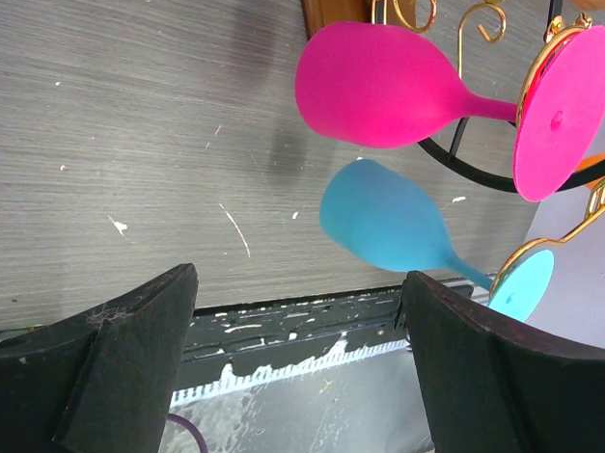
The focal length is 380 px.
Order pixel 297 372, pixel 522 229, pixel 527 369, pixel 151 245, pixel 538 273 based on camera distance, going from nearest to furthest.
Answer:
pixel 527 369 → pixel 538 273 → pixel 151 245 → pixel 297 372 → pixel 522 229

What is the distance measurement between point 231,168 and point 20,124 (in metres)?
0.174

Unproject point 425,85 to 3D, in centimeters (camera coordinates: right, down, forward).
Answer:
(7.1, -8.2, 21.8)

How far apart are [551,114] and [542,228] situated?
78.1 cm

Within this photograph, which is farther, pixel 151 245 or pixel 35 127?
pixel 151 245

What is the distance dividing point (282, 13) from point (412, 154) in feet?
0.840

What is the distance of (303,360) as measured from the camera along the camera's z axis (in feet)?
1.829

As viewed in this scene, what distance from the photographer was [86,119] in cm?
30.3

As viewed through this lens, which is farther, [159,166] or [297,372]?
[297,372]

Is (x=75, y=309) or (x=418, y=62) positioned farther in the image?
(x=75, y=309)

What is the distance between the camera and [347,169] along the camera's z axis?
1.108 ft

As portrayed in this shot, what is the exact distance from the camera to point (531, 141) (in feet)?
0.531

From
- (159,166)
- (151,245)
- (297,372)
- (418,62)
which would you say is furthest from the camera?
(297,372)

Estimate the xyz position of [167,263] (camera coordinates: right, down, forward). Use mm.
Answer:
(-139, 38, 389)

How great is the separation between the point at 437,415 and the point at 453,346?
0.026 metres

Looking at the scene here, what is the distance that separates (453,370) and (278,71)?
0.340 metres

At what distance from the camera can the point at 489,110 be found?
0.656ft

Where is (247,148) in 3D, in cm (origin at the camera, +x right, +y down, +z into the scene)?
(-5.6, -7.9, 38.7)

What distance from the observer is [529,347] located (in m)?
0.070

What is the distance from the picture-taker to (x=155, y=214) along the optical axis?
36.3 centimetres

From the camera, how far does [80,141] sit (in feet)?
1.008

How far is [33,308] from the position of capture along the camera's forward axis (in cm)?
33.7
